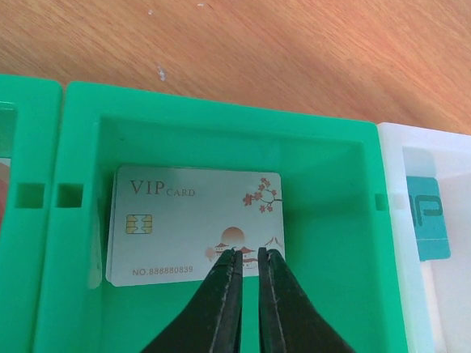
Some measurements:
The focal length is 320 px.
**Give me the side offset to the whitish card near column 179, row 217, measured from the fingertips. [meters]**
0.035 left

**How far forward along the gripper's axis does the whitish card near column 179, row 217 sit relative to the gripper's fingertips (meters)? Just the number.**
0.053

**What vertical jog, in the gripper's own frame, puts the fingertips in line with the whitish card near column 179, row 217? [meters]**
0.021 down

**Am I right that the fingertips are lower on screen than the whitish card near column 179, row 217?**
yes

